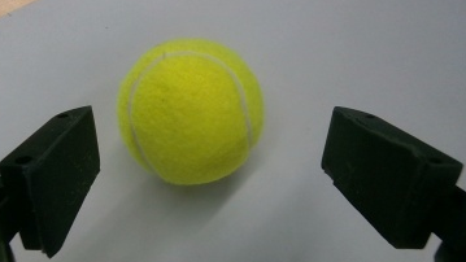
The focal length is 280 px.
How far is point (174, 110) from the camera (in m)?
0.103
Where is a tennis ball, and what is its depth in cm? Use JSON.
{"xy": [190, 110], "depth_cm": 10.2}
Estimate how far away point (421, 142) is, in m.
0.072
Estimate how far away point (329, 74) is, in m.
0.192
